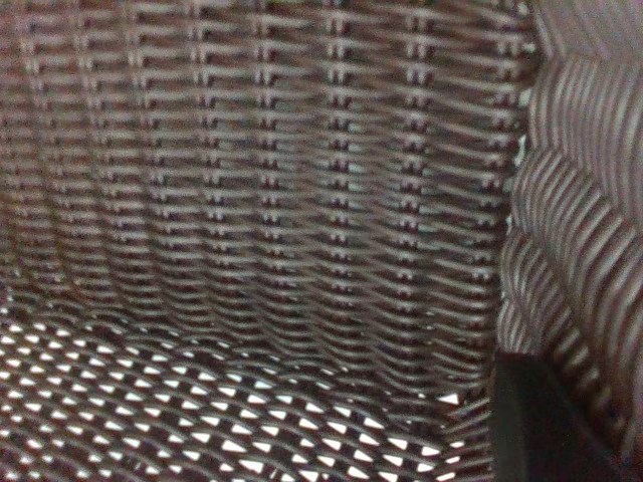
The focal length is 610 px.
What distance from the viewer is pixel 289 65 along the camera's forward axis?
191 mm

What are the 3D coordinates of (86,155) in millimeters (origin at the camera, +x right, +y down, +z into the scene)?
(-86, -34, 230)

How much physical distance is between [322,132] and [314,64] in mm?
20

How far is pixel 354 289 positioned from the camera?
0.680 ft

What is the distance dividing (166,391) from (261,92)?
0.110 meters

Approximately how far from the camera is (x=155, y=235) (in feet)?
0.758

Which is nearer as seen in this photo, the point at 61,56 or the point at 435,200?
the point at 435,200

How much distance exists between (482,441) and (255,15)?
0.482 ft

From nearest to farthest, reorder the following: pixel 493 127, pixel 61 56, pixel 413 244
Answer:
pixel 493 127, pixel 413 244, pixel 61 56

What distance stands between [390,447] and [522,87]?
0.115 meters

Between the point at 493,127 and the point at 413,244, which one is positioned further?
the point at 413,244

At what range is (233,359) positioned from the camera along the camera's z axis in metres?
0.231

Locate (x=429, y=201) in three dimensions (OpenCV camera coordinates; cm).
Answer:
(3.5, -1.4, 18.9)

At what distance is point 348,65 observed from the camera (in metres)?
0.185

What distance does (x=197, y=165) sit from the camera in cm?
21.6

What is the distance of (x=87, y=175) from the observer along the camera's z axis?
0.233m

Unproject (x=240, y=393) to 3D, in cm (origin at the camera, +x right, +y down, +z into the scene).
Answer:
(-2.7, 5.2, 21.6)

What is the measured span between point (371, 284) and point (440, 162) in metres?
0.047

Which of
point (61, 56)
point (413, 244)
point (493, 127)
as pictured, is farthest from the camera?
point (61, 56)

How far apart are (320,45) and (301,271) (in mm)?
76

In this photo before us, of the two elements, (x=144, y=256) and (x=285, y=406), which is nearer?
(x=285, y=406)

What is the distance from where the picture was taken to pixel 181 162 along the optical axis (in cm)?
21.8

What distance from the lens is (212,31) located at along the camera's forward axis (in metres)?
0.196
